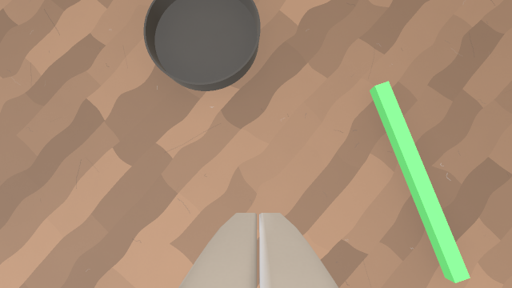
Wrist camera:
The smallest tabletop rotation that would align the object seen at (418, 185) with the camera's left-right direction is 71 degrees.
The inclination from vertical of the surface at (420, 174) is 90 degrees.
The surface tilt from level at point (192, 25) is 0 degrees.
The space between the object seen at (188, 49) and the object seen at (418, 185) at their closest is 2.7 in.
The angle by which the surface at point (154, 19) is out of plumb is 5 degrees.
